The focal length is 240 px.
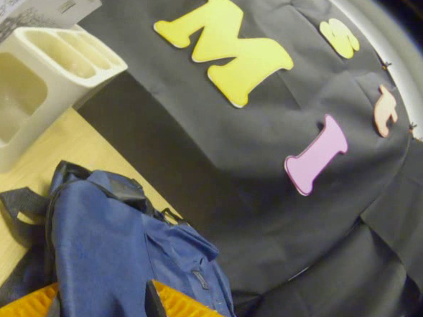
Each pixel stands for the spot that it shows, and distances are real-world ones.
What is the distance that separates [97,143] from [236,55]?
1.630ft

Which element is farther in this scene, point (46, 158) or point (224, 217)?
point (224, 217)

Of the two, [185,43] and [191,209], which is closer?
[185,43]

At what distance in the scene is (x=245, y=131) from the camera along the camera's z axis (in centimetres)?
68.3

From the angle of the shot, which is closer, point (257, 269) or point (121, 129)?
point (121, 129)

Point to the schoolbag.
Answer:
(113,279)

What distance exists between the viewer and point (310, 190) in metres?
0.744

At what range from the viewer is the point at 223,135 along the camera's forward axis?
0.669m

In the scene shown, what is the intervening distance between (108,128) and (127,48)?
27.2 centimetres

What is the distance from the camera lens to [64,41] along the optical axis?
0.230 metres

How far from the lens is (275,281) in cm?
78.8

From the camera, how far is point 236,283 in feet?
2.523

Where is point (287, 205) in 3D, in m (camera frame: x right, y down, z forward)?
(0.264, 0.155, 0.753)

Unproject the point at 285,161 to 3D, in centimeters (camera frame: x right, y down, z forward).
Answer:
(23.5, -0.1, 72.0)

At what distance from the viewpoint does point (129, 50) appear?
57.4cm

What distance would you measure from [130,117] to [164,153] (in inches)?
5.68

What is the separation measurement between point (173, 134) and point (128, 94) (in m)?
0.172

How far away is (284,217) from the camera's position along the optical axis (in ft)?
2.492
